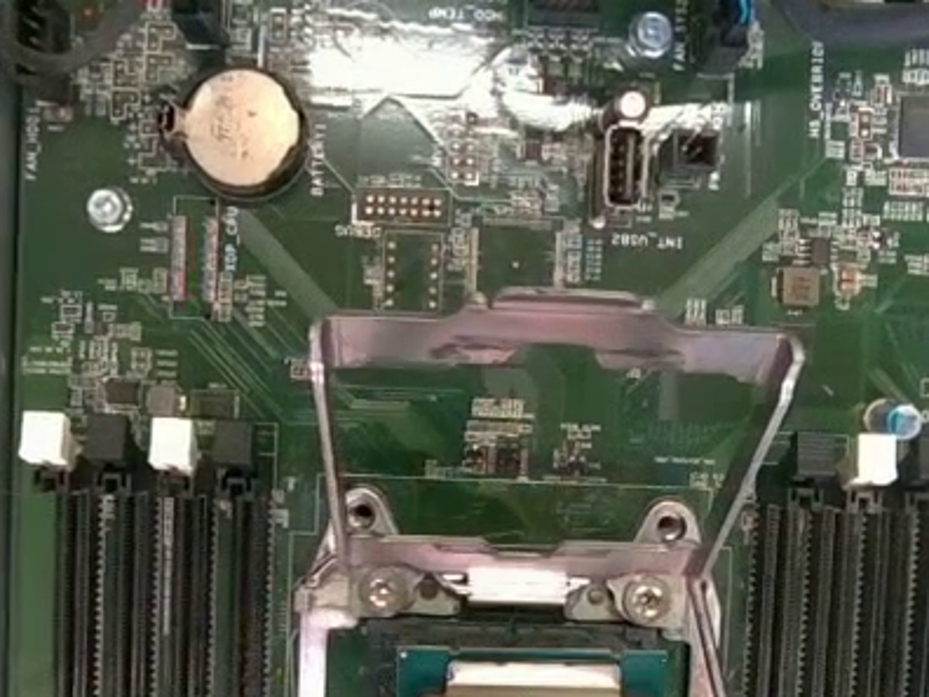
Stitching this image onto the left end of a panorama, would the coin battery at pixel 238,125 sit nearer the stitch line than the far edge? Format: JSON
=> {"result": "no"}
A hand reaching in from which edge of the photo is more likely to knock the green motherboard at pixel 852,280, right or left? Format: JSON
=> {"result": "right"}
Should the camera swing right or left to carry the green motherboard at pixel 852,280 away from the centre of the view? Format: JSON
=> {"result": "left"}
